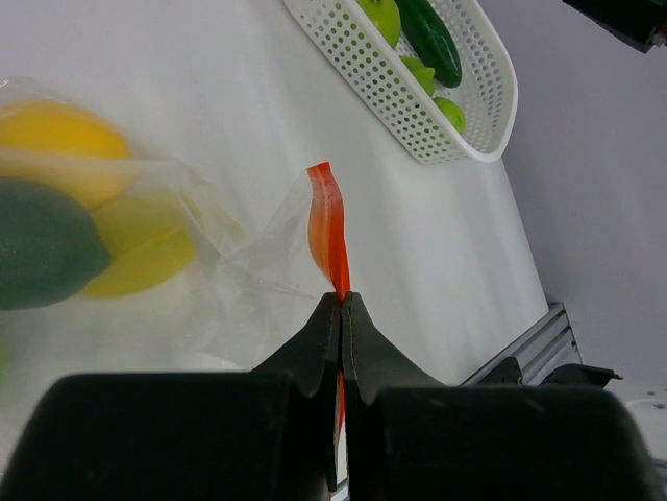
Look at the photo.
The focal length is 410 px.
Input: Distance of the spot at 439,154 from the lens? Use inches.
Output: 19.6 in
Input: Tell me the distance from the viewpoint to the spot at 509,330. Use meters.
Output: 0.596 m
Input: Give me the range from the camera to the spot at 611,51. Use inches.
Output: 23.0 in
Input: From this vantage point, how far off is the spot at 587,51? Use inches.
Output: 23.8 in
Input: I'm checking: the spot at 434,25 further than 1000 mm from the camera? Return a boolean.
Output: false
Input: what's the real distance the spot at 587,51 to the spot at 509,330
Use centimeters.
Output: 43.3 cm
